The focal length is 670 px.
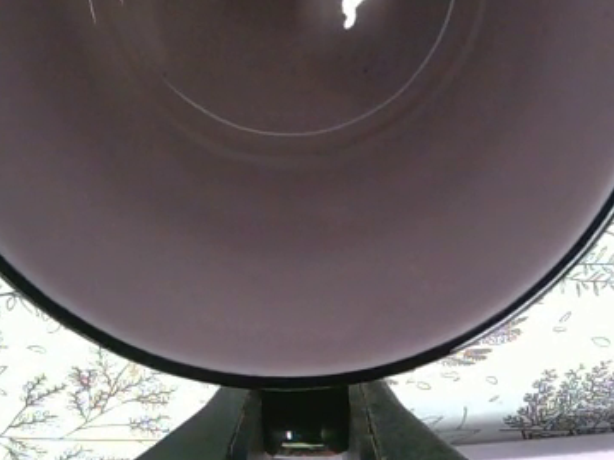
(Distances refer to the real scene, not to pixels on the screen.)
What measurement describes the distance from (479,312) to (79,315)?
0.054 meters

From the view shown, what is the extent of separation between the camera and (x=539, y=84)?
0.332ft

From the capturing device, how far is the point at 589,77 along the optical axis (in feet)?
0.293

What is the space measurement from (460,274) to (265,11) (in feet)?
0.264

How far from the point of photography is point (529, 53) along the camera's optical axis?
105 millimetres

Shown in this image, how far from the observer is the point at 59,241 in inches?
3.53

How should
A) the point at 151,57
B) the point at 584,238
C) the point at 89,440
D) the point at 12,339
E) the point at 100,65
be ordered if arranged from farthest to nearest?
the point at 89,440 → the point at 12,339 → the point at 151,57 → the point at 100,65 → the point at 584,238

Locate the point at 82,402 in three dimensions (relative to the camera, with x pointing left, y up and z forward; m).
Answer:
(0.076, -0.059, 0.224)

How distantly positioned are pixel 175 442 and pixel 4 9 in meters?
0.063

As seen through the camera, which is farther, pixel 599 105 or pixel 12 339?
pixel 12 339

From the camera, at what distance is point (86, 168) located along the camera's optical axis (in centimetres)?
10.3

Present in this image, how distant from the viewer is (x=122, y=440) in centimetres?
23.5

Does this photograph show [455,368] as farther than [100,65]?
Yes

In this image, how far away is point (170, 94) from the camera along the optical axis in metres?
0.144

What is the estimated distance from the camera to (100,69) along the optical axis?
12.0 centimetres

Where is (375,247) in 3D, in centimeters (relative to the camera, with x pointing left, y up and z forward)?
(-1.2, -0.3, 11.2)

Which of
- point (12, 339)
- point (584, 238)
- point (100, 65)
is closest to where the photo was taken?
point (584, 238)

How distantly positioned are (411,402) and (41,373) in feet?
0.415

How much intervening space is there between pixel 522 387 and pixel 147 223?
0.572 feet

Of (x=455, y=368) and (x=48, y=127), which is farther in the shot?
(x=455, y=368)

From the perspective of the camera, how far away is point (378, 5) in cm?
14.9

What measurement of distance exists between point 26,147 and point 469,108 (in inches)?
2.89

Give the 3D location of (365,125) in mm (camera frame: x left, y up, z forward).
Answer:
(-13, 23, 150)
